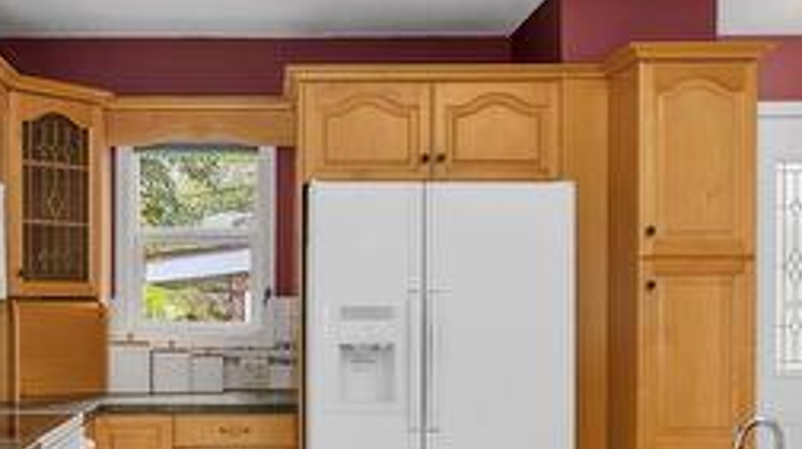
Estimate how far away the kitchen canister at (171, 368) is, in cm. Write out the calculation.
Opposite edges: (171, 348), (171, 394)
Actual size ≈ 19.8 cm
Size in the image = 394 - 348 = 46 px
Focal length ≈ 1090 px
Distance = focal length · actual size / size in the image = 1090 · 19.8 / 46 = 469.2 cm
